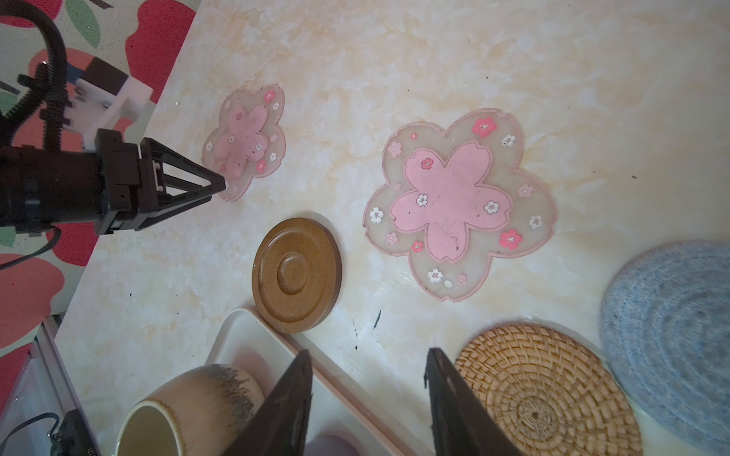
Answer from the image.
Does the end effector need a leftward or rightward shift to align with the knitted coaster seen at 665,311? Tell me briefly.
My answer: right.

To point directly at the tan woven coaster seen at 541,382, which way does the arm need to shift in the wrist camera view, upward or downward? Tell me briefly.
Down in the wrist-cam view.

What forward distance along the tool axis separates the fingertips from the beige-olive cup seen at 188,420, in meters? Roughly is fine. Tell me briefly.
0.05 m ahead.

What is the vertical displacement of the beige-olive cup seen at 188,420 from the gripper axis in the end effector's frame, in meters? Roughly is fine. Tell me briefly.
Move 0.12 m down.

